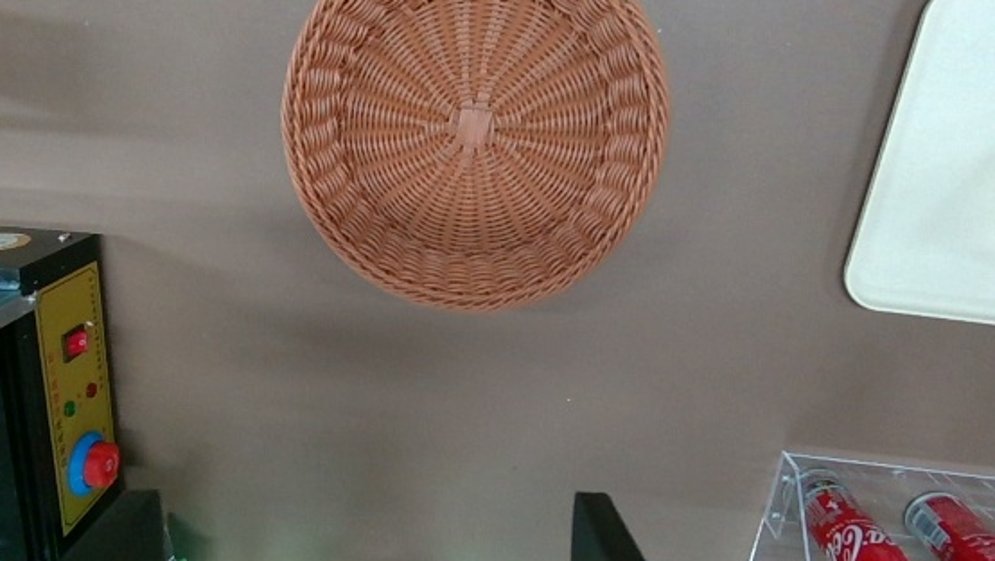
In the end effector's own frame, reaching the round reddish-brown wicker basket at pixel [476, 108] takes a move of 5.7 cm right, 12.1 cm up and 42.8 cm forward.
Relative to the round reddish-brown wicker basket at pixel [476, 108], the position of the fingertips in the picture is lower.
